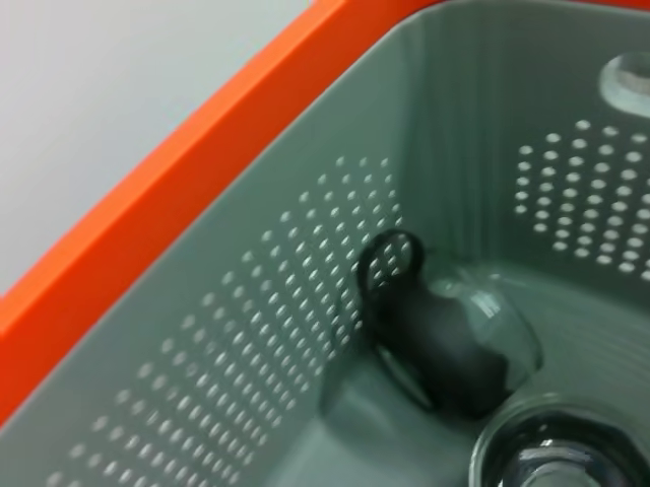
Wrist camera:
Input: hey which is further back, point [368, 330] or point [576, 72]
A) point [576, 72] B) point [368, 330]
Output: B
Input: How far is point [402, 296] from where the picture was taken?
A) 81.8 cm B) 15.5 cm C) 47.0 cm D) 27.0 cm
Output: D
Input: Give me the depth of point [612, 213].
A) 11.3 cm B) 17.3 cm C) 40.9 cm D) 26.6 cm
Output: D
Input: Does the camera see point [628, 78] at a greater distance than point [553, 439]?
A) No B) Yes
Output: A
